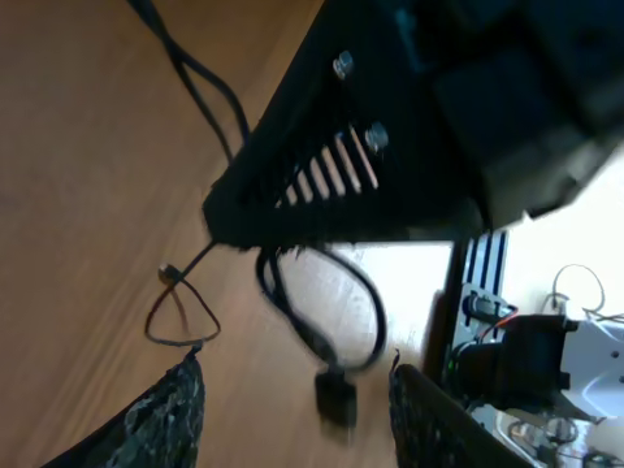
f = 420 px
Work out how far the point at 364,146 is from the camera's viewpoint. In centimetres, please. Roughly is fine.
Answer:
The distance between the lens and the point at 364,146 is 10 cm.
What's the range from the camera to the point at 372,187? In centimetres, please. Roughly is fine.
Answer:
The point at 372,187 sits 10 cm from the camera.
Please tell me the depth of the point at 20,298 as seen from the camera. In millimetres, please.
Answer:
The camera is separated from the point at 20,298 by 366 mm.
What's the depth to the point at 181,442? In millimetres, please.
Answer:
The point at 181,442 lies at roughly 78 mm from the camera.
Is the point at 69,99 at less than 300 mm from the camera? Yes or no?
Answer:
No
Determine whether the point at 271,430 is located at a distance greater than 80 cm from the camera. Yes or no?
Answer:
No
